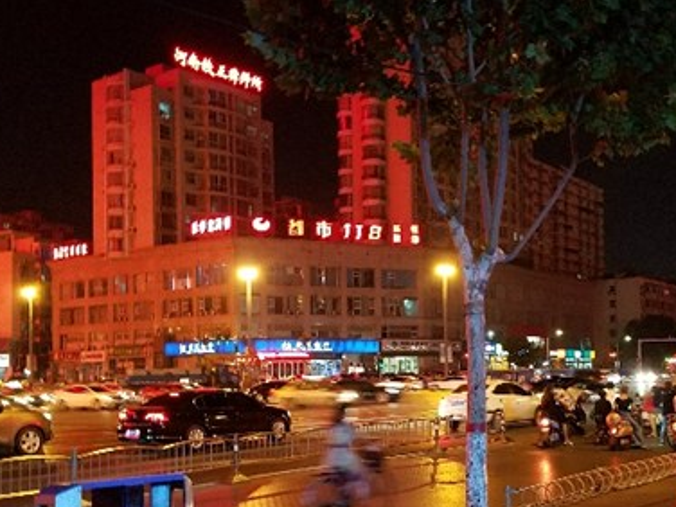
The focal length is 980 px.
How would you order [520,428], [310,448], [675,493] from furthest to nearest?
[520,428], [310,448], [675,493]

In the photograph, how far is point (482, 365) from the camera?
9.88 metres

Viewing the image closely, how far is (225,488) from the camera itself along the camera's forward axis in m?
16.3

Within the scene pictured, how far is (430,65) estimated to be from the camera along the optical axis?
10517 mm

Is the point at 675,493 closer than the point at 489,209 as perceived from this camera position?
No

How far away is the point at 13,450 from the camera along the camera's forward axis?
73.2 ft

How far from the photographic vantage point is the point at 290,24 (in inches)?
406

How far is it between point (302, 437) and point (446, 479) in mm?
6318

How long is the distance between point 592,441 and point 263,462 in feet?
29.7

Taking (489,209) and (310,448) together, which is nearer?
(489,209)

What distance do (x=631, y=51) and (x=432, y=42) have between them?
6.50 ft

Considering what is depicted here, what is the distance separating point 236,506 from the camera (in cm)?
1414

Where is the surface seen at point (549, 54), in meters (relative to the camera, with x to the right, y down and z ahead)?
(2.04, -1.92, 9.53)

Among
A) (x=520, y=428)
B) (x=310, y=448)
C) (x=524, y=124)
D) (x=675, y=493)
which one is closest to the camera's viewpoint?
(x=524, y=124)

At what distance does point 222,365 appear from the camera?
80.5 m

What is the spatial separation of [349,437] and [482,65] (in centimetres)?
496

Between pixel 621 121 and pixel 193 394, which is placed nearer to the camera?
pixel 621 121

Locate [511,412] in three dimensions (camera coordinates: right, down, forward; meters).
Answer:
(5.51, 5.05, 30.76)

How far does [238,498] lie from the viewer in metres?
14.9

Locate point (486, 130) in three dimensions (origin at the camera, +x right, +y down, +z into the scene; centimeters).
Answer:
(163, -135, 1081)

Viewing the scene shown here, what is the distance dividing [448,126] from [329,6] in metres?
1.99

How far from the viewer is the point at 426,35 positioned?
9948 mm

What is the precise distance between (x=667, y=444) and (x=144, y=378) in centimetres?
5781
